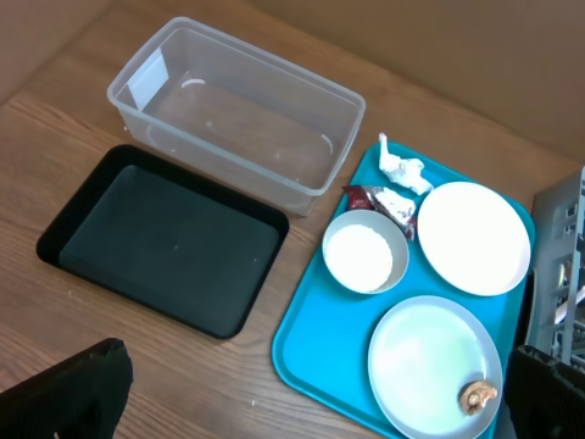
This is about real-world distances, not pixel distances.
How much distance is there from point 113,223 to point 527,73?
675mm

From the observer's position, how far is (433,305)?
54.5cm

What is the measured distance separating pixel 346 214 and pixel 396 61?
35.4cm

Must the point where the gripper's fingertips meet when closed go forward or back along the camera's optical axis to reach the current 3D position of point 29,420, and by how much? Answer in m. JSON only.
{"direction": "back", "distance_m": 0.029}

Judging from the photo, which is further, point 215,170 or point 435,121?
point 435,121

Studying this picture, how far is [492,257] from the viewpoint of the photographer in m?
0.591

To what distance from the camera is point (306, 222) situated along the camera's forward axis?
1.930 ft

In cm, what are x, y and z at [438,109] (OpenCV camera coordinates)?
(27.0, -20.4, 71.5)

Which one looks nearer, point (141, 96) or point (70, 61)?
point (141, 96)

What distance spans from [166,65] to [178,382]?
1.501 feet

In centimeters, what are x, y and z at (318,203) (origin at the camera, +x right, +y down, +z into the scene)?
(4.1, -2.5, 60.5)

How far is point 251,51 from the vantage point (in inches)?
23.30

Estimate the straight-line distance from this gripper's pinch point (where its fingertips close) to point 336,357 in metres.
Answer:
0.443

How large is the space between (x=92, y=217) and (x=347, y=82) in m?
0.474

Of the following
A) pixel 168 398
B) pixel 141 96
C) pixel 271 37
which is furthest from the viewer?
pixel 271 37

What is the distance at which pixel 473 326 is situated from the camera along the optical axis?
21.18 inches

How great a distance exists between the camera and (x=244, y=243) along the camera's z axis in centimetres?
56.2

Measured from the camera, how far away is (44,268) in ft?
1.709

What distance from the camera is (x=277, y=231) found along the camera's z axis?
57.2 cm

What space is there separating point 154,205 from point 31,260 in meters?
0.163

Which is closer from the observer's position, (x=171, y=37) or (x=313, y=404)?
(x=313, y=404)

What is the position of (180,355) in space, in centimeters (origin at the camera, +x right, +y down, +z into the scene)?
(-13.6, 16.7, 49.6)

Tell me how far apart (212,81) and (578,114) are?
2.023ft

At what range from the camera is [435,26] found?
633mm

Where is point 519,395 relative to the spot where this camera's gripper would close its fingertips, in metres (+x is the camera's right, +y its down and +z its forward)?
(0.046, 0.006, -0.009)

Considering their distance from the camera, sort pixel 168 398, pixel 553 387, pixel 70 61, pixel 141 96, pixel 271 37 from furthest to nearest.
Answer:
1. pixel 271 37
2. pixel 70 61
3. pixel 141 96
4. pixel 168 398
5. pixel 553 387

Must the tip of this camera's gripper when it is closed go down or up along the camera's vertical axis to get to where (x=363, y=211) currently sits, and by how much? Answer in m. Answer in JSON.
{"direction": "up", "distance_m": 0.045}
